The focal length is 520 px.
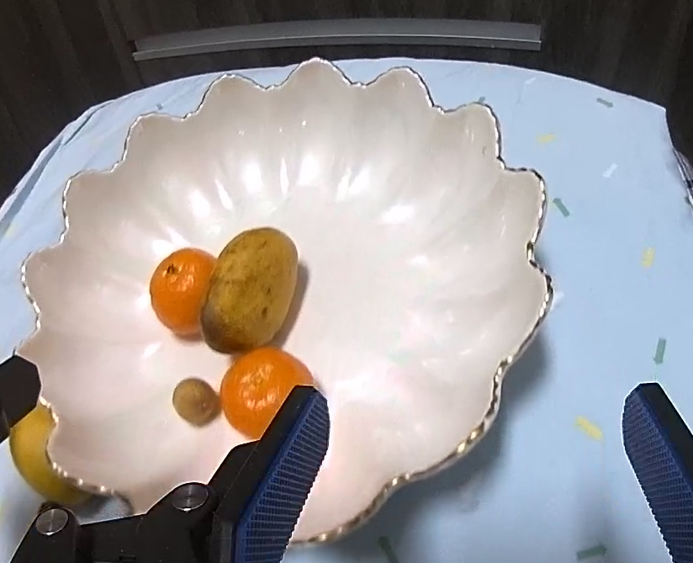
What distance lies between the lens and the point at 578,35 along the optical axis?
1.720 feet

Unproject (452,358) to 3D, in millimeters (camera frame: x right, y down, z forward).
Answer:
(49, 37, 241)

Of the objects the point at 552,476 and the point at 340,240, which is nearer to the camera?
the point at 552,476

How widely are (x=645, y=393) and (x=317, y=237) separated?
0.242 m

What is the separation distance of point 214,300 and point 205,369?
5.6 centimetres

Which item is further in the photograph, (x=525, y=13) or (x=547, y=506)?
(x=525, y=13)

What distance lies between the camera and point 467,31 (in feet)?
1.820

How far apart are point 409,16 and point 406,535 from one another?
22.00 inches

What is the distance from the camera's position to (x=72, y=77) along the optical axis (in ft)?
2.433

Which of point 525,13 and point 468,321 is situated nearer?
point 468,321

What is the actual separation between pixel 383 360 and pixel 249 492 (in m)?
0.181

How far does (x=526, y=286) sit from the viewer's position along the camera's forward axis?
21.0cm

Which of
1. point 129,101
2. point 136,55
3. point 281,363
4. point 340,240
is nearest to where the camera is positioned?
point 281,363

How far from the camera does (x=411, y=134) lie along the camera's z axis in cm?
30.1

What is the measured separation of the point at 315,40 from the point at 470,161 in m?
0.423

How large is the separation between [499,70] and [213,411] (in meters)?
0.337

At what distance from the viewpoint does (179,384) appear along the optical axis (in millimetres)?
254

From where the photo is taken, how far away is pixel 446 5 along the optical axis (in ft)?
1.776

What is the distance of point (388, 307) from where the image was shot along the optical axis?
28.0 centimetres

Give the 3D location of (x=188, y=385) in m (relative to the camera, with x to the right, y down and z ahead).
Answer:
(-0.081, 0.052, 0.250)

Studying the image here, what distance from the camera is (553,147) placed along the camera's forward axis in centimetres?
33.1

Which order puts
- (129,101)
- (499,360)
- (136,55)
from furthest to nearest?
1. (136,55)
2. (129,101)
3. (499,360)

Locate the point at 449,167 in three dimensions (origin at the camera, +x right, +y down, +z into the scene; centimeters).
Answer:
(5.7, -6.5, 28.5)
